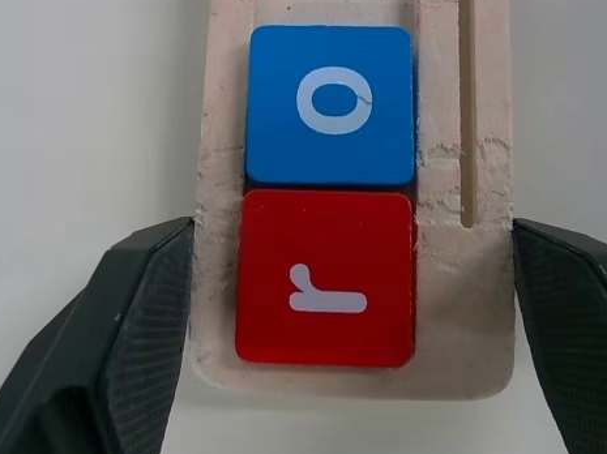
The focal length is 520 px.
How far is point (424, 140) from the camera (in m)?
0.100
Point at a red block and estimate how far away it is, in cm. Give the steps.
Pixel: (325, 269)
Opposite edges: (239, 275), (413, 281)
Apparent span = √((413 - 239)² + (281 - 275)²) = 174 px
True span ≈ 3.1 cm
Distance from the camera = focal length · true span / apparent span = 520 · 3.1 / 174 = 9.3 cm
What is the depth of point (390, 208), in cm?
9.4
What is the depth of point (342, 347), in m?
0.090
